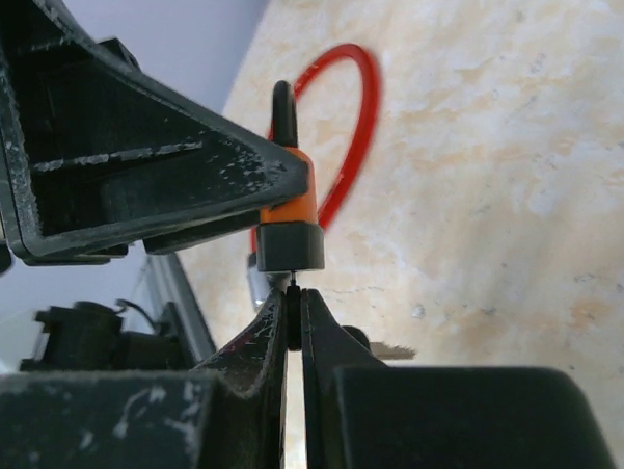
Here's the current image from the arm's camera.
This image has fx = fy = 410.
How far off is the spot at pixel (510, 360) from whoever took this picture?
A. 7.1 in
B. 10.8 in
A. 7.1 in
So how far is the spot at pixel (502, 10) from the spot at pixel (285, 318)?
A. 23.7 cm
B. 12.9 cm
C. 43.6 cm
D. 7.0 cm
A. 23.7 cm
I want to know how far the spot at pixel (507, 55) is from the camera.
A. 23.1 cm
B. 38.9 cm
A. 23.1 cm
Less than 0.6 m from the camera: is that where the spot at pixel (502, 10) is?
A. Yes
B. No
A. Yes
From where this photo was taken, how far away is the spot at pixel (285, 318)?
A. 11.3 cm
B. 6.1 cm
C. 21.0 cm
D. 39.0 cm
A. 11.3 cm
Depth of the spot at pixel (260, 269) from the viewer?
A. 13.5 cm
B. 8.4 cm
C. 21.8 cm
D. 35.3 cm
A. 13.5 cm
